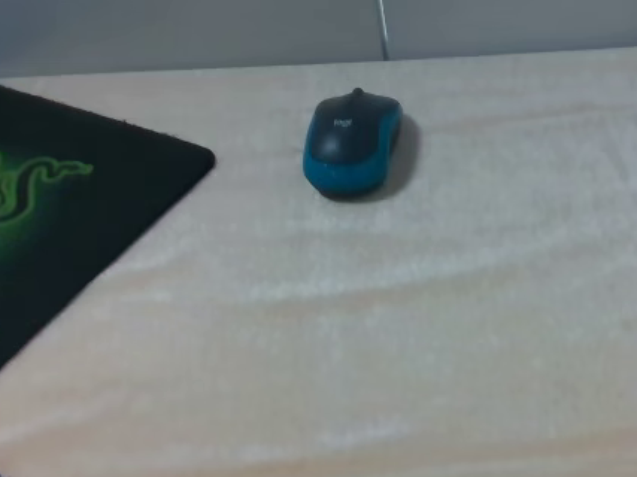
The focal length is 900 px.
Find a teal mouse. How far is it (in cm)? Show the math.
Pixel: (351, 140)
Endpoints: (308, 133), (390, 155)
Size in the image = √((390 − 308)² + (155 − 133)²) = 85 px
Real size ≈ 5.3 cm
Distance from the camera = focal length × real size ÷ size in the image = 900 × 5.3 ÷ 85 = 56.1 cm
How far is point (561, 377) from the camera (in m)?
0.455
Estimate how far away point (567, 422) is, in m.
0.436
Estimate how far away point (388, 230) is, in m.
0.544
